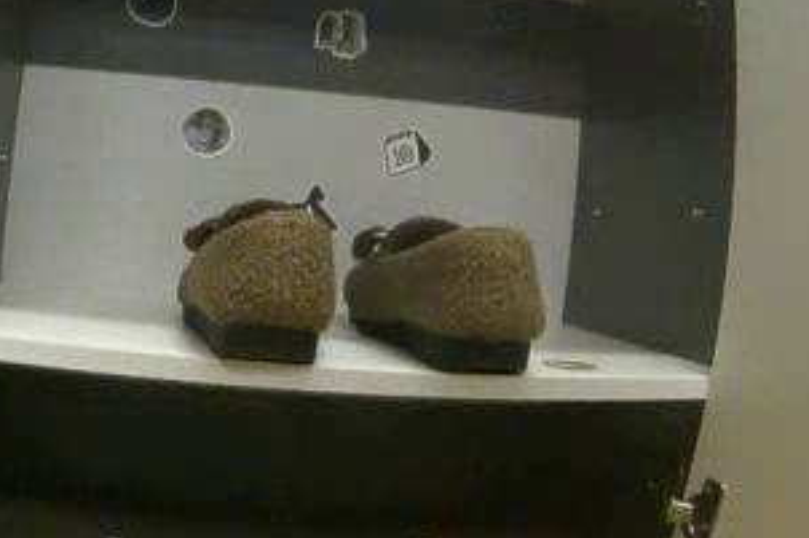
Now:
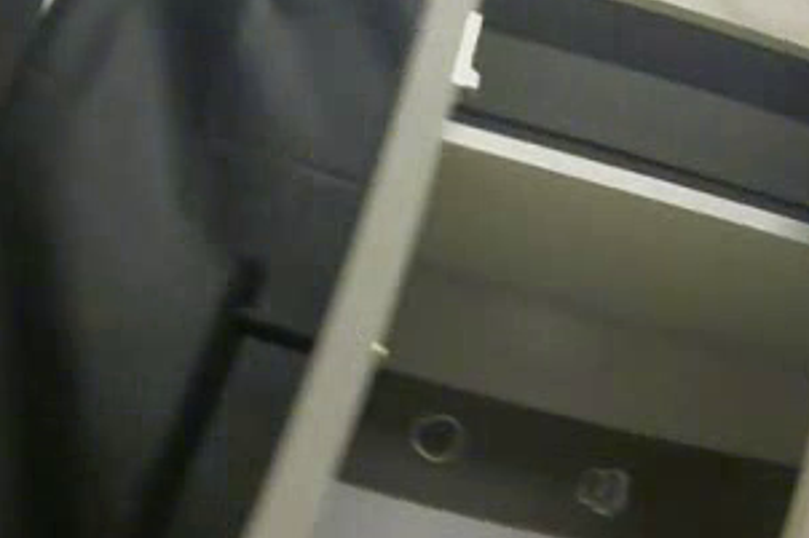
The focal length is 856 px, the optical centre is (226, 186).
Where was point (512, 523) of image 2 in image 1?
[250, 81]
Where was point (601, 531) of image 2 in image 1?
[352, 78]
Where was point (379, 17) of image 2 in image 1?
out of view
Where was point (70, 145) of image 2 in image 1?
out of view
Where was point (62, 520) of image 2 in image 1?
out of view
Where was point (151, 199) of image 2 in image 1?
out of view
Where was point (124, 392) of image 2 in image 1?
out of view
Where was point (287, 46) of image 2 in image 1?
out of view
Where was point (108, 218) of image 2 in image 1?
out of view
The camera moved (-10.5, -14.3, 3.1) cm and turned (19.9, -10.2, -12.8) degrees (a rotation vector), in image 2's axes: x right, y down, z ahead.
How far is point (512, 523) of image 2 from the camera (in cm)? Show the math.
In image 1: (250, 81)
Lens distortion: too large to triangulate
Estimated depth ≈ 60.5 cm
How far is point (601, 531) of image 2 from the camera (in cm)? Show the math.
In image 1: (352, 78)
Lens distortion: too large to triangulate
Estimated depth ≈ 58.8 cm
